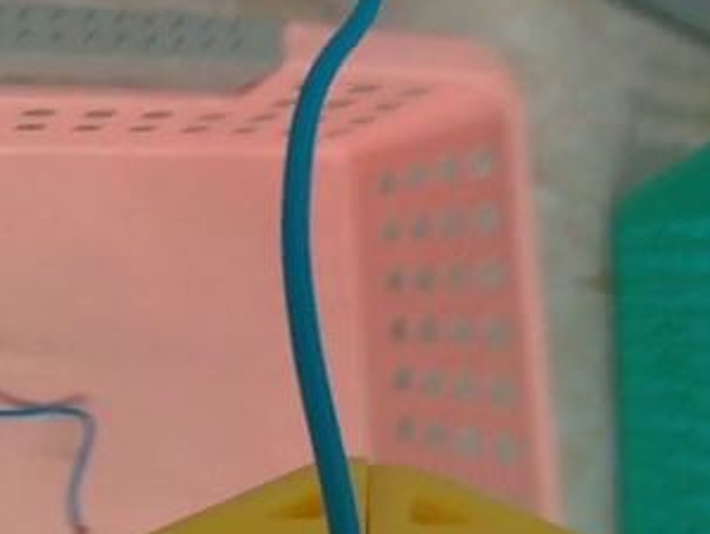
Prompt: depth of the pink basket at [438, 304]
Use cm. Roughly is fine. Use a full sentence.
Response: The camera depth at the pink basket at [438, 304] is 26 cm.

